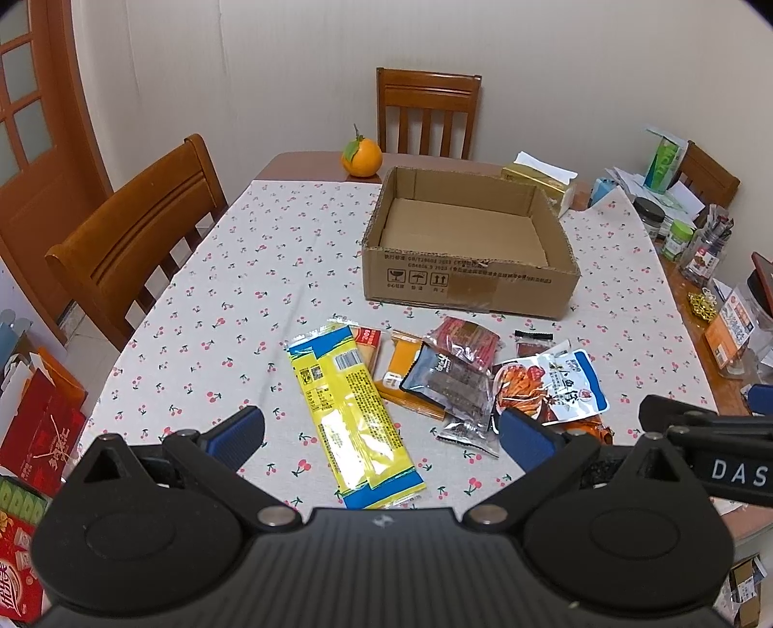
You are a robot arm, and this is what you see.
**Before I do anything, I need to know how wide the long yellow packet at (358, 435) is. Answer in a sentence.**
It measures about 6.2 cm.

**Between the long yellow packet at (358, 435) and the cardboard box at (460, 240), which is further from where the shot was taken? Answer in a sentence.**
The cardboard box is the more distant one.

